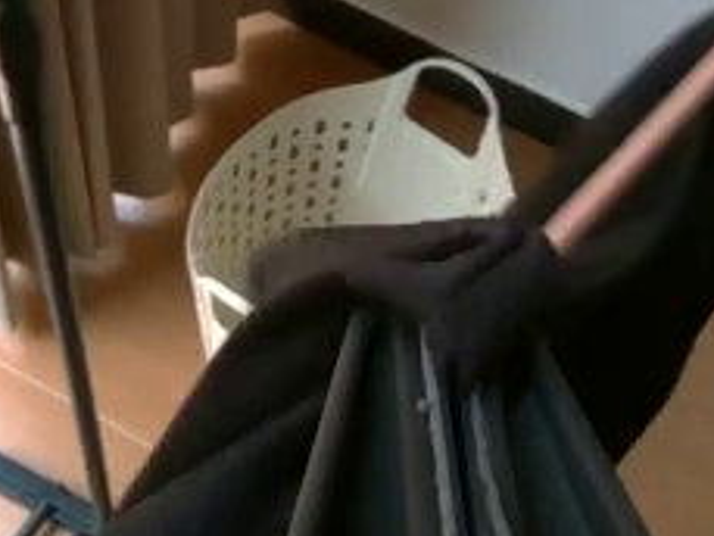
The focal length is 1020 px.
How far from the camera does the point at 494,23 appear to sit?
5.555ft

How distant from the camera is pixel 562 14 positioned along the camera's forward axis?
1617 millimetres

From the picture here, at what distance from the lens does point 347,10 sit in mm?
1796

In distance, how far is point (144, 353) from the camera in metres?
1.458

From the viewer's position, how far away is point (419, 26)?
177.0 centimetres

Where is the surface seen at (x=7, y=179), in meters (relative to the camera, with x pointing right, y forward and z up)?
(-0.457, 1.332, 0.115)

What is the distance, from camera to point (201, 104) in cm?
172.6

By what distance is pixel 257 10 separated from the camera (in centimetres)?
175.9

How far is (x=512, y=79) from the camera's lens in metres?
1.740

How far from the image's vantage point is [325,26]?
1.847m

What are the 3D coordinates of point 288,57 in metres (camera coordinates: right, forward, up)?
(-0.123, 1.831, 0.370)

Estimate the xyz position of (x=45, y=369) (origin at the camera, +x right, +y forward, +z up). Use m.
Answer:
(-0.443, 1.425, -0.145)

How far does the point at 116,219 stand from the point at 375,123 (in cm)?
48.5
